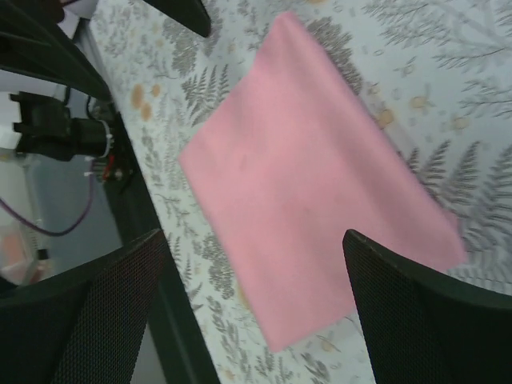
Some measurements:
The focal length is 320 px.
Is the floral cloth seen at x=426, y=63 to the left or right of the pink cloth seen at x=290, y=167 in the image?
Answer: right
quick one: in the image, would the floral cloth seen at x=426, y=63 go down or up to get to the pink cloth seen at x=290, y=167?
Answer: down
